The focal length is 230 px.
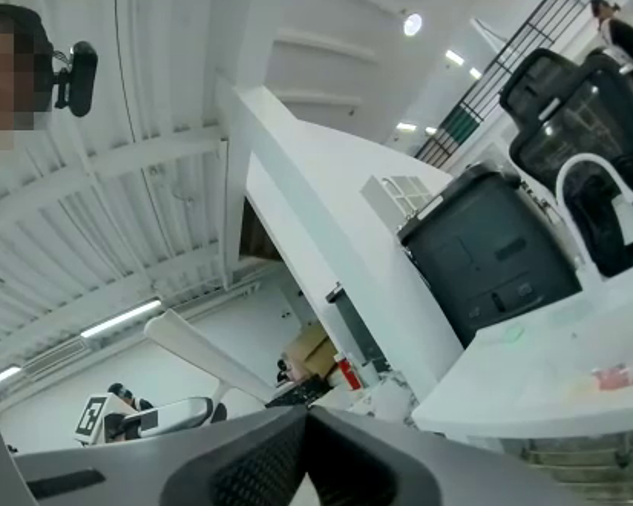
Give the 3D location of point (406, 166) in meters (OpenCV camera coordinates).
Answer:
(1.328, -1.310, 3.330)

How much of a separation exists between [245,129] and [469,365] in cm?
158.0

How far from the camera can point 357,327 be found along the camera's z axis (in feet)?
4.839

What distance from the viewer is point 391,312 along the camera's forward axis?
0.839 metres

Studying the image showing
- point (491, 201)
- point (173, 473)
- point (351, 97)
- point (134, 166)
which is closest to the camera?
point (173, 473)

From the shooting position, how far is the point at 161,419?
0.566 ft

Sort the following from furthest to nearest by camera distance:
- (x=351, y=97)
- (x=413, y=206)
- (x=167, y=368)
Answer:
1. (x=351, y=97)
2. (x=167, y=368)
3. (x=413, y=206)

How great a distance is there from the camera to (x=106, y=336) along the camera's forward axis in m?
3.234

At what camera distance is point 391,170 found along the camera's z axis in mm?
3062

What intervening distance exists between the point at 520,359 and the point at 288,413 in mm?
736

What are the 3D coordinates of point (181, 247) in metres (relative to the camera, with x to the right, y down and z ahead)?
(-1.766, -0.119, 2.806)

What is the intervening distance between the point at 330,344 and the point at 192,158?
6.816 feet

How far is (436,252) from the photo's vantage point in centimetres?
94.5

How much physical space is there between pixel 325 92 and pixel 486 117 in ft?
10.981

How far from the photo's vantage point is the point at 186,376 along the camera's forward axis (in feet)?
10.726

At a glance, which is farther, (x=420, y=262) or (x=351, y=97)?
(x=351, y=97)

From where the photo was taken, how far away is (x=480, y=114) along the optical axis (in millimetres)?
4178

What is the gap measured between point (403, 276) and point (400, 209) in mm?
1485

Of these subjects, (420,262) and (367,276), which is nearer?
(367,276)

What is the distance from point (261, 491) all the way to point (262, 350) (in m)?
4.315

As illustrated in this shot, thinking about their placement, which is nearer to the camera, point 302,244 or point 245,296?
point 302,244

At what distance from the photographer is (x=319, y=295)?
178.9cm

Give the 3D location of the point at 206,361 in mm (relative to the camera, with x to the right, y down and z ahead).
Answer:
(-105, 100, 190)
